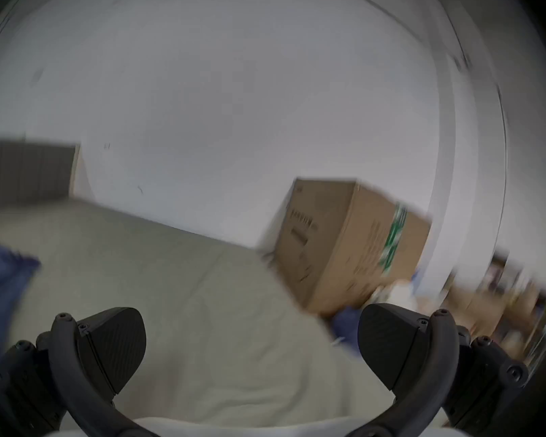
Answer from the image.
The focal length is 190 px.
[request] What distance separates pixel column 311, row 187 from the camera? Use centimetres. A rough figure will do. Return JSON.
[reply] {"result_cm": 90}
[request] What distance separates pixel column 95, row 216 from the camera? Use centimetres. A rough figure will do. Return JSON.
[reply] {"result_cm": 70}
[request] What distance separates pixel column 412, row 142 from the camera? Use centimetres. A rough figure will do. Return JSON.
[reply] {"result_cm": 137}
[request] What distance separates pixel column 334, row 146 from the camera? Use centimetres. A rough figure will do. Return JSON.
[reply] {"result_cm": 120}
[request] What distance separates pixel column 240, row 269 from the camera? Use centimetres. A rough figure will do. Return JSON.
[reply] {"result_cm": 84}
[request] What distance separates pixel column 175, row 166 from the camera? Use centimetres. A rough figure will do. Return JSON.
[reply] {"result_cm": 100}
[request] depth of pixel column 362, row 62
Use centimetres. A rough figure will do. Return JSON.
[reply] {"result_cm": 111}
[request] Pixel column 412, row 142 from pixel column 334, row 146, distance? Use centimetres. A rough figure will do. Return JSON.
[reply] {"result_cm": 89}
